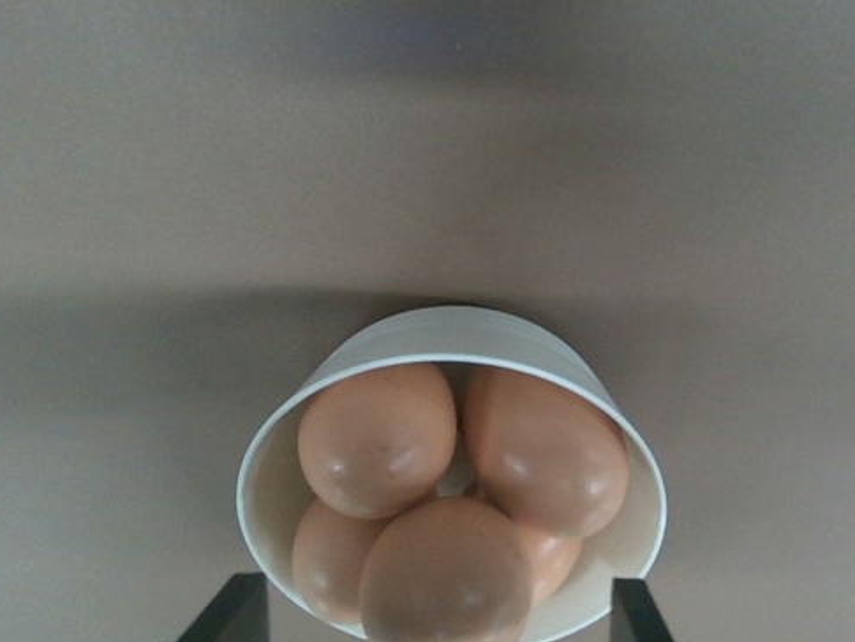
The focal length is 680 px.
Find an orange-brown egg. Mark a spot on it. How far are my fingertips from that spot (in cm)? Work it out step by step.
Where the fingertips would meet: pixel (444, 604), depth ≈ 16.4 cm
Orange-brown egg: pixel (443, 589), depth ≈ 15.9 cm
Forward = object depth - fingertip depth = 15.9 - 16.4 = -0.5 cm
Right of the fingertips ≈ 0.0 cm
Down from the fingertips ≈ -0.5 cm
Total distance = √(forward² + right² + down²) = √((-0.5)² + 0.0² + (-0.5)²) = 0.7 cm
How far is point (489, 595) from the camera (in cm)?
16.1
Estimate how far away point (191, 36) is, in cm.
16.1
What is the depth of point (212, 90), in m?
0.168
